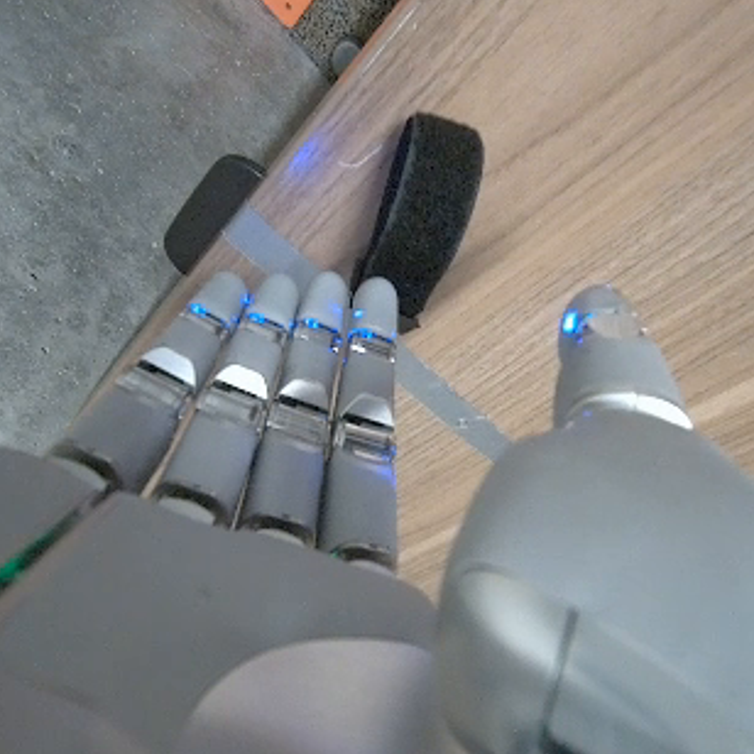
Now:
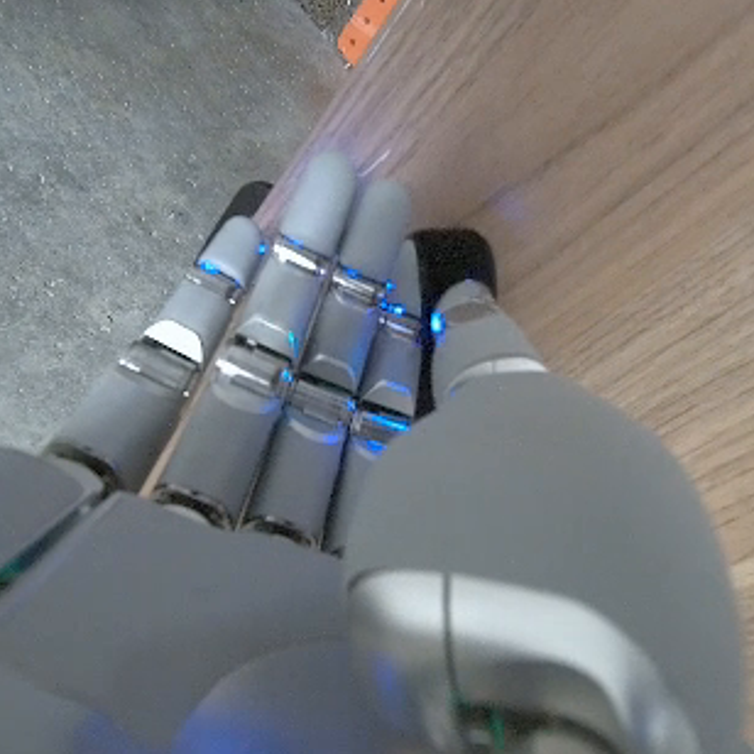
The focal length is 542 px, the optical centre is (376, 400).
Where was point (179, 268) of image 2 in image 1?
[91, 214]
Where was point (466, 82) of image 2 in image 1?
[450, 92]
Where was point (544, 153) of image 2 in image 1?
[511, 149]
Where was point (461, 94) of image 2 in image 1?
[446, 101]
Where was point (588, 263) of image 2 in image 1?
[542, 231]
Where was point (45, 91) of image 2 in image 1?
out of view
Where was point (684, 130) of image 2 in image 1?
[615, 134]
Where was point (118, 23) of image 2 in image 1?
out of view
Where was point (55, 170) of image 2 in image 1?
out of view
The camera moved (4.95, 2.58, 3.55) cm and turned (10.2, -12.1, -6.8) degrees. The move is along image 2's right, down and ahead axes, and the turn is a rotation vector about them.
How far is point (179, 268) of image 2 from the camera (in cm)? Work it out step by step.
In image 1: (91, 214)
Lens distortion: small, but non-square pixels can throw off triangulation
Depth ≈ 48.1 cm
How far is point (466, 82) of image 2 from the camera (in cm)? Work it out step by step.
In image 1: (450, 92)
Lens distortion: small, but non-square pixels can throw off triangulation
Depth ≈ 15.6 cm
